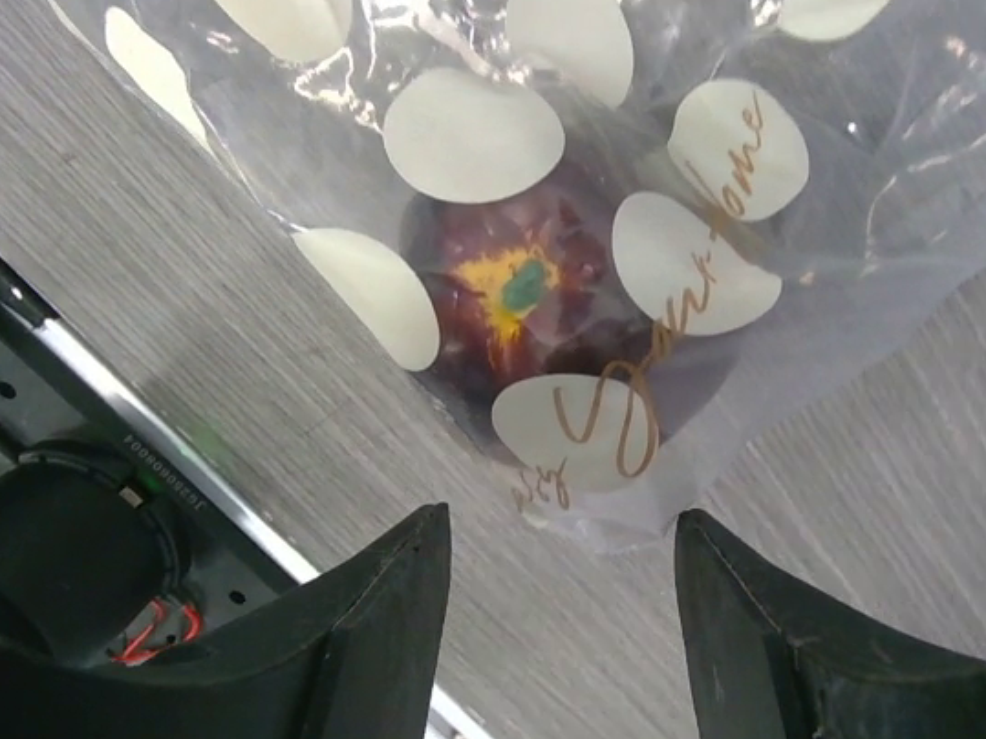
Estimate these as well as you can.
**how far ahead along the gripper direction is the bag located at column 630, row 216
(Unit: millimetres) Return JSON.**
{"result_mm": 18}

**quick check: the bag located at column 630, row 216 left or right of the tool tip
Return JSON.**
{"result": "right"}

